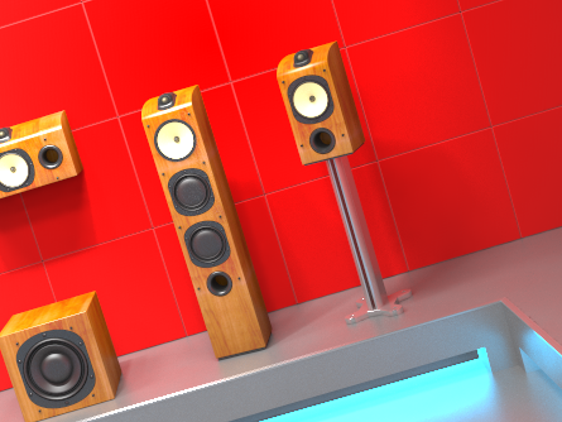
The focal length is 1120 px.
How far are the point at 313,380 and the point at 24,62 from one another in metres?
1.81

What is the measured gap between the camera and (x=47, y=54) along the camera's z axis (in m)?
4.64

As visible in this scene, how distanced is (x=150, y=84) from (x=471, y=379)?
1.78m

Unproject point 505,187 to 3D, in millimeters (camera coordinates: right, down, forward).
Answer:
(953, -100, 4847)

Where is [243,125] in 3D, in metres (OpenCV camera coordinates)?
(-0.16, -0.36, 4.74)

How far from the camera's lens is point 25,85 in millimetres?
4657

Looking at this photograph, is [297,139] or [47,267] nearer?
[297,139]

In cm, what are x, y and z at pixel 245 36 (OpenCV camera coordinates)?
(-15, -73, 468)

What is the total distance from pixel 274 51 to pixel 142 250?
3.35 feet

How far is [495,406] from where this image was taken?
12.6ft

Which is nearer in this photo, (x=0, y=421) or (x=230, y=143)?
(x=0, y=421)

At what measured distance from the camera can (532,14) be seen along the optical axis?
4.74 m

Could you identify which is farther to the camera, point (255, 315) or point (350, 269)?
point (350, 269)

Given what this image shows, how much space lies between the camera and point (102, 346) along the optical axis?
4.32m

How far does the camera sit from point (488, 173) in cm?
483

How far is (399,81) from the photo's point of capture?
4752 millimetres

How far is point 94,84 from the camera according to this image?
4.67 meters

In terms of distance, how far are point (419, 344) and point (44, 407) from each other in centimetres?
144

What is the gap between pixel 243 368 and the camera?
4.18m

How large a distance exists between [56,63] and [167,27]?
49 cm

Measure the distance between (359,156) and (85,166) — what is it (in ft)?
3.83
